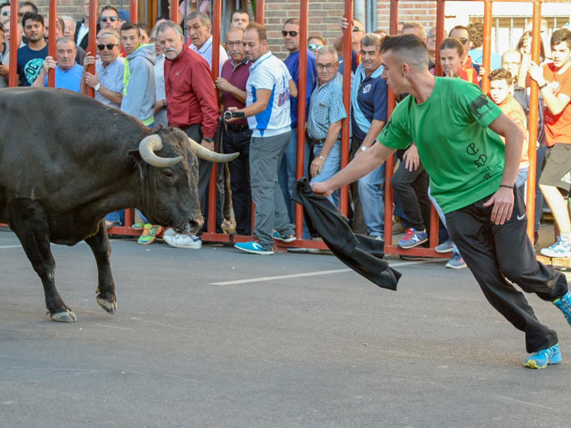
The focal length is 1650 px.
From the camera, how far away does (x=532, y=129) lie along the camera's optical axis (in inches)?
627

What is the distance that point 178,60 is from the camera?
17105mm

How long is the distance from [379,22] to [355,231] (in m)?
7.35

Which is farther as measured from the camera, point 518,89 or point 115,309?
point 518,89

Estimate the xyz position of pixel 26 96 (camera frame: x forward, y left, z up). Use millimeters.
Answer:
(11708, 1842, 838)

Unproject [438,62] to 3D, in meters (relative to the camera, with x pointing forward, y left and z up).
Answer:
(15.96, -1.48, 1.47)

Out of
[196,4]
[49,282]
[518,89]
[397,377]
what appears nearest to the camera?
[397,377]

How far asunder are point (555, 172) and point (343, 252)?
6579 millimetres

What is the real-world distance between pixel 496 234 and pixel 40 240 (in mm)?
3615

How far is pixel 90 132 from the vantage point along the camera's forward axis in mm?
11312

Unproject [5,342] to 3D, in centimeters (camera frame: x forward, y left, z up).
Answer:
(999, 170, -78)

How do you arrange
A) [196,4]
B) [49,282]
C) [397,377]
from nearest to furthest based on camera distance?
[397,377], [49,282], [196,4]

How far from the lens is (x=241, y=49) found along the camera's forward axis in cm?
1726

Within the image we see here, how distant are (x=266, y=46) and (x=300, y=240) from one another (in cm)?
208

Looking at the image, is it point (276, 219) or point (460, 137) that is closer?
point (460, 137)

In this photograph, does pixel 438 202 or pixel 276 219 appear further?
pixel 276 219

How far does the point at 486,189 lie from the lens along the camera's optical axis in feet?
29.8

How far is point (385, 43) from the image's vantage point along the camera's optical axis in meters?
9.17

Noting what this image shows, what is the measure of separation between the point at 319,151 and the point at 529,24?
9.68ft

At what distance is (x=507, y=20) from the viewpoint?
22.6m

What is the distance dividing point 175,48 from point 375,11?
25.8 feet

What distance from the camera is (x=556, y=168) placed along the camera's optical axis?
629 inches

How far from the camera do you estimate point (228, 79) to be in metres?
17.5
